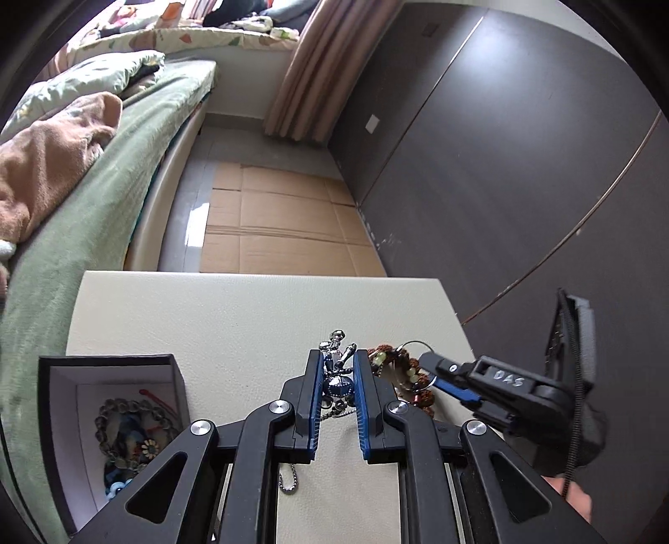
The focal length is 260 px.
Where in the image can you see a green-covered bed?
[84,201]

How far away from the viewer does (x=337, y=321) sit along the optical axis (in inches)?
9.96

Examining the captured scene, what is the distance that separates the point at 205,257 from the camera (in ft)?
2.434

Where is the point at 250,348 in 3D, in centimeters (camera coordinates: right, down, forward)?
(-7.2, 4.7, 20.2)

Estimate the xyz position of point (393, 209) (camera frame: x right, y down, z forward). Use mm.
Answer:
(227, -329, 980)

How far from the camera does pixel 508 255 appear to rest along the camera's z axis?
21.95 inches

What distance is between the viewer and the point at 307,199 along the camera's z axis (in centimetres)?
110.9

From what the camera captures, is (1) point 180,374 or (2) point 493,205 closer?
(1) point 180,374

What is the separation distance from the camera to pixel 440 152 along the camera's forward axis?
0.742 m

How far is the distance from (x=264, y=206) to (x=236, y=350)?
35.54 inches

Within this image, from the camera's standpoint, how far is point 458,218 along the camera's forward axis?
0.701 metres

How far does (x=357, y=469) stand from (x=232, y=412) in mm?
111

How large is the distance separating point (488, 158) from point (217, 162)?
1131 mm

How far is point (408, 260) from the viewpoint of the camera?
2.981ft

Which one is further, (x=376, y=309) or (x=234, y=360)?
(x=376, y=309)

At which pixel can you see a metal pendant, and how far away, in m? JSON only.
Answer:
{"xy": [338, 383], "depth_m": 0.107}

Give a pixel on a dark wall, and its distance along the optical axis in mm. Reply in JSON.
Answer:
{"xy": [502, 168], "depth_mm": 544}

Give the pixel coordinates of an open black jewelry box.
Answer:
(105, 419)

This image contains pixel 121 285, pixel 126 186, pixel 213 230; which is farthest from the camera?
pixel 213 230

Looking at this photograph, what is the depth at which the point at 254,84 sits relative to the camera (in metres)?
1.070

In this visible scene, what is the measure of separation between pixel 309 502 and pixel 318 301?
0.186m

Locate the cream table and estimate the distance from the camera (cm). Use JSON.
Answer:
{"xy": [234, 318], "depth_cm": 21.1}
